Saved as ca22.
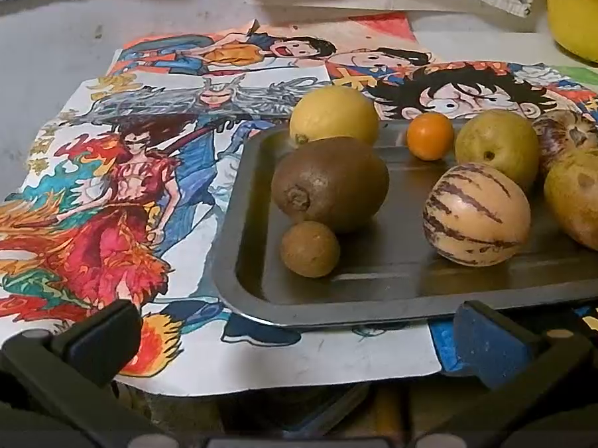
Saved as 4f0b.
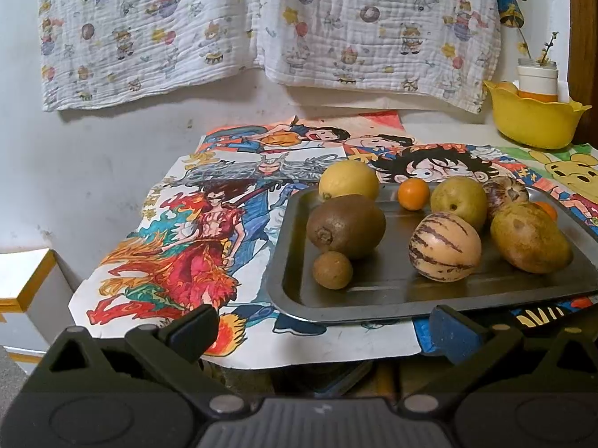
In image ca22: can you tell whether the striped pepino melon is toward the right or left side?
Right.
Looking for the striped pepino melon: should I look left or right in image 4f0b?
Right.
